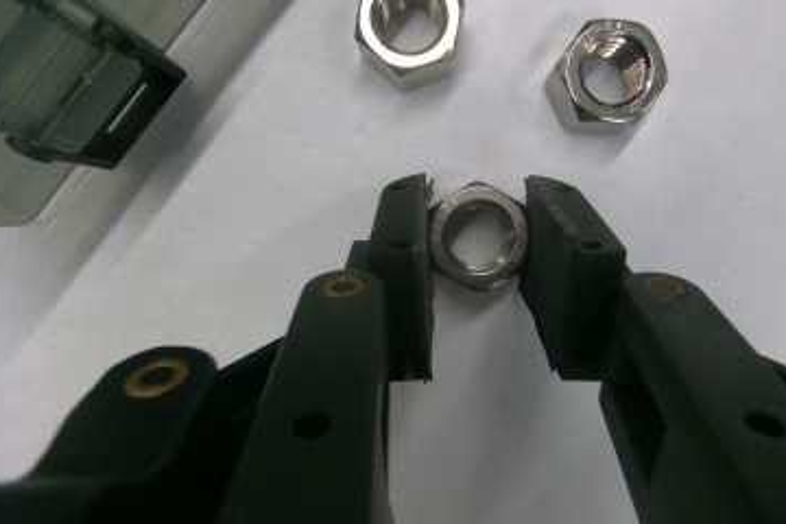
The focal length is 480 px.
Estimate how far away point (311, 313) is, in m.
0.069
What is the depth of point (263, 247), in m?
0.107
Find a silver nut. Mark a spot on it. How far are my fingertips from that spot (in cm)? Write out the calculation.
Where the fingertips would meet: at (470, 241), depth ≈ 10.8 cm
Silver nut: at (618, 40), depth ≈ 9.6 cm
Forward = object depth − fingertip depth = 9.6 − 10.8 = -1.2 cm
Right of the fingertips ≈ 3.0 cm
Down from the fingertips ≈ -4.1 cm
Distance = √(forward² + right² + down²) = √((-1.2)² + 3.0² + (-4.1)²) = 5.2 cm
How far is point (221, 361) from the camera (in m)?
0.108
